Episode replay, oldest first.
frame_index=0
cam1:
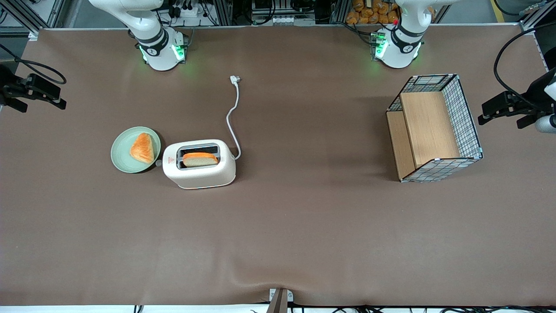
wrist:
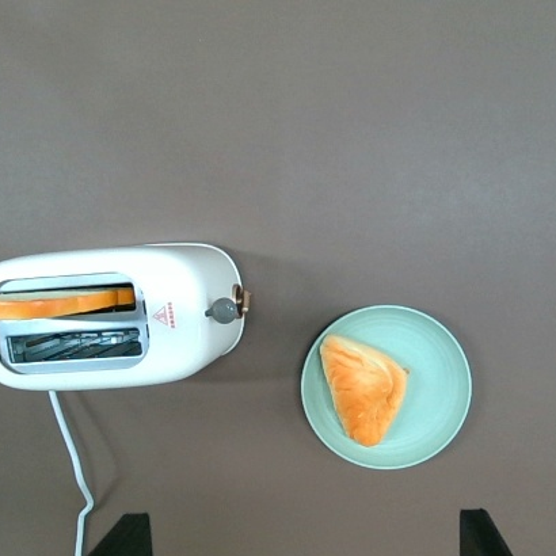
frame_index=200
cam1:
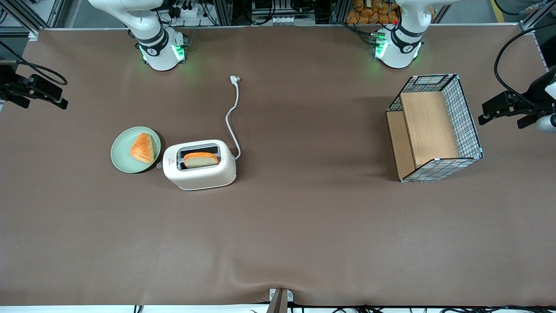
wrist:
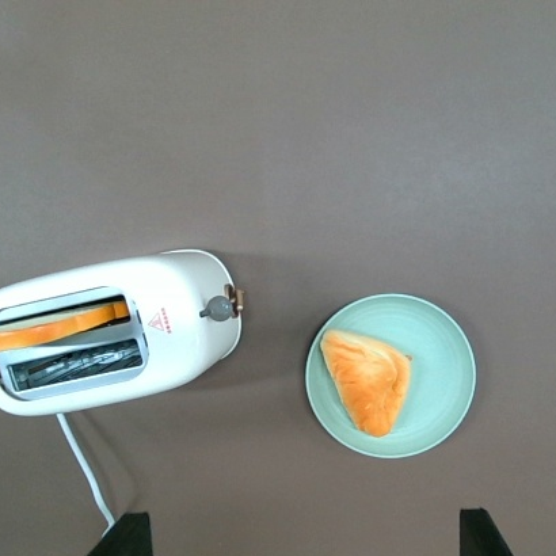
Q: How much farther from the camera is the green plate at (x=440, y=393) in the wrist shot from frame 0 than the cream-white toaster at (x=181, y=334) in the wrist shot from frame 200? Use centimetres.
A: 15.7 cm.
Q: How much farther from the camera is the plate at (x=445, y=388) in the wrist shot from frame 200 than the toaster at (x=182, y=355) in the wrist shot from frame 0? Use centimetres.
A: 15.2 cm.
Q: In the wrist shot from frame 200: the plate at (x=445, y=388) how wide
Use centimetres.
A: 20.4 cm.
